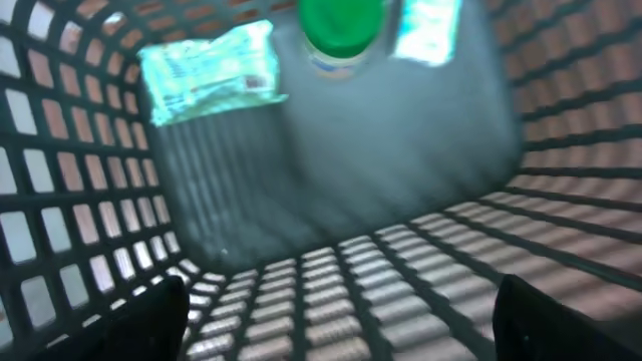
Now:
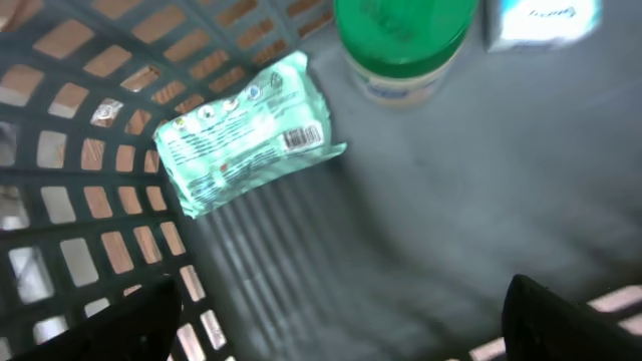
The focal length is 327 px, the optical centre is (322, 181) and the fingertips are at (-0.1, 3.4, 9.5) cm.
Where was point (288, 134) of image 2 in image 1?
[248, 77]
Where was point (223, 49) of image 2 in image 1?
[213, 3]
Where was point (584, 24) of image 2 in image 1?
[444, 56]
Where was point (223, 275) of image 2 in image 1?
[172, 175]
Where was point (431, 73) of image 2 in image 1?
[350, 59]
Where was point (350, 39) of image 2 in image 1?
[306, 21]
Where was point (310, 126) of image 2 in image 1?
[264, 76]
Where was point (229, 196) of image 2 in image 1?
[192, 113]
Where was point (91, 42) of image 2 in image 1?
out of view
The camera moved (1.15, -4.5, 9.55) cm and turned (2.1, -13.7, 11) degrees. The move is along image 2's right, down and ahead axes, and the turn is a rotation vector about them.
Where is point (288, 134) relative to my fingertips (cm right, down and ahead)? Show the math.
Match in image 1: (248, 77)
Lens distortion: small
Corrected for the turn = (248, 77) rotated by (-2.1, 13.7, -11) degrees = (311, 101)
Disparity in y = 101 − 134 = -33 px
Pixels from centre = 101 − 181 = -80 px
Depth = (focal length × move down − pixels from centre × move ahead) ÷ disparity = (327 × (-4.5) − (-80) × 9.55) ÷ (-33) = (-1471.5 − (-764)) ÷ (-33) = -707.5 ÷ (-33) = 21.4 cm
Right of the camera = (x − centre x) × depth ÷ focal length = (288 − 322) × 21.4 ÷ 327 = -2.2 cm
Down from the camera = (y − centre y) × depth ÷ focal length = (134 − 181) × 21.4 ÷ 327 = -3.1 cm
Offset = (right, down, depth) − fingertips = (-2.2, -3.1, 21.4) − (-0.1, 3.4, 9.5) = (-2.1, -6.5, 11.9) cm
Between the fingers? no
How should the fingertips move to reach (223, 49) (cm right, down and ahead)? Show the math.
Match in image 1: (213, 3)
Lens distortion: small
Corrected for the turn = (213, 3) rotated by (-2.1, 13.7, -11) degrees = (268, 43)
Disparity in x = 268 − 223 = 45 px
Pixels from centre = 268 − 322 = -54 px
Depth = (focal length × move right − pixels from centre × move ahead) ÷ disparity = (327 × 1.15 − (-54) × 9.55) ÷ 45 = (376.05 − (-515.7)) ÷ 45 = 891.75 ÷ 45 = 19.8 cm
Right of the camera = (x − centre x) × depth ÷ focal length = (223 − 322) × 19.8 ÷ 327 = -6.0 cm
Down from the camera = (y − centre y) × depth ÷ focal length = (49 − 181) × 19.8 ÷ 327 = -8.0 cm
Offset = (right, down, depth) − fingertips = (-6.0, -8.0, 19.8) − (-0.1, 3.4, 9.5) = (-5.9, -11.4, 10.3) cm
Between the fingers? no
